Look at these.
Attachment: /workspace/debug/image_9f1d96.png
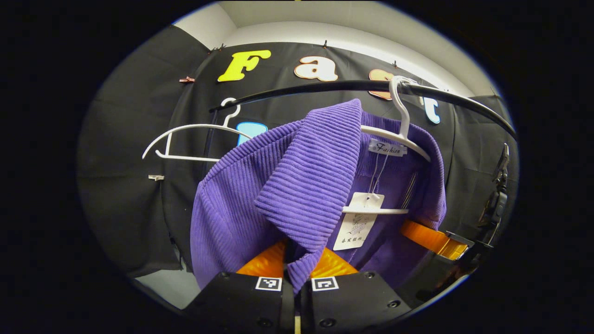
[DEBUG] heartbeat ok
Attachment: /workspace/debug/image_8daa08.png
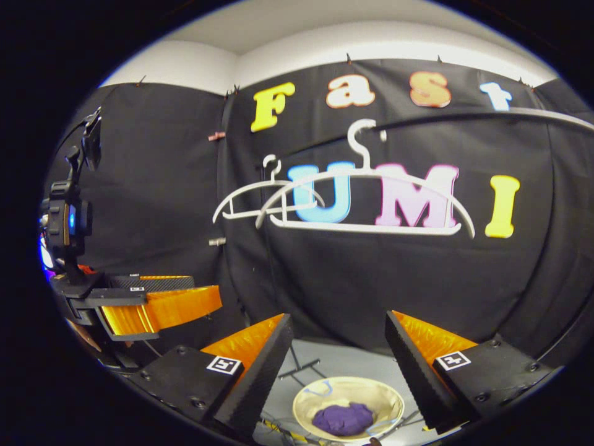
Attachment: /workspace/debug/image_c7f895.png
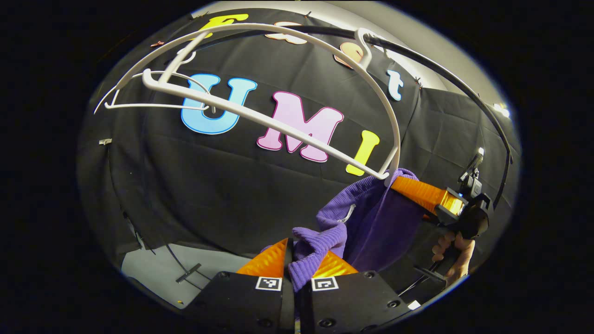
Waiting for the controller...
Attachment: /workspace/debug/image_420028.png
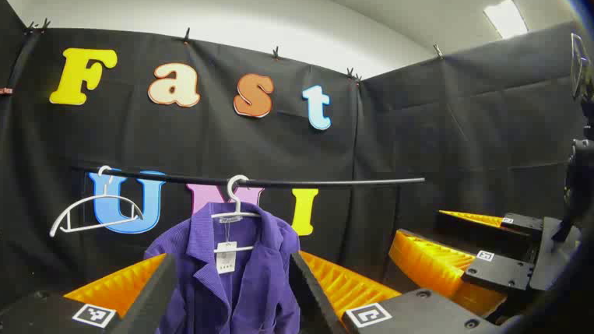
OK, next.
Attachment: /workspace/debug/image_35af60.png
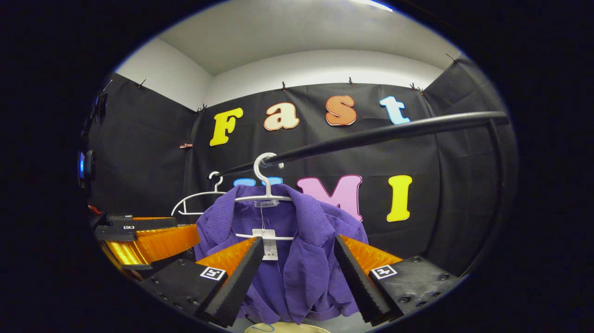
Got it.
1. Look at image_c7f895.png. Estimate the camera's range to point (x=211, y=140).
Approximately 504 mm
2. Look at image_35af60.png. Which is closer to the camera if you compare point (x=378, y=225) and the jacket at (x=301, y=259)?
The jacket at (x=301, y=259)
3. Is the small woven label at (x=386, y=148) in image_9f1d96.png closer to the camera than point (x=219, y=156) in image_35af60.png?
Yes
